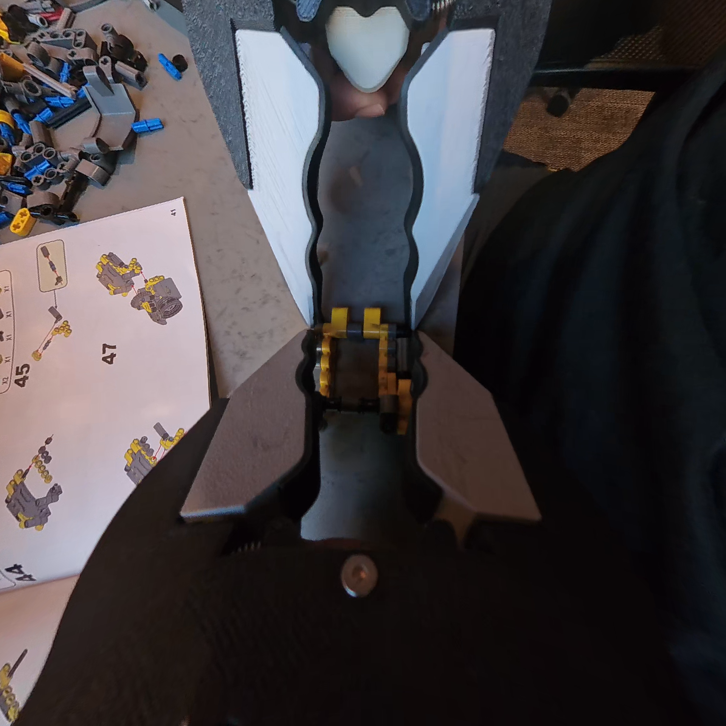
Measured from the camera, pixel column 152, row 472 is 2.8 in away.
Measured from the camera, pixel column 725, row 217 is 3.9 in away.
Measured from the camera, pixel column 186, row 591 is 1.9 in away.
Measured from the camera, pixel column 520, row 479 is 2.7 in away.
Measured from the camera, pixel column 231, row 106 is 3.8 in away.
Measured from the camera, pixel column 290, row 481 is 2.7 in away.
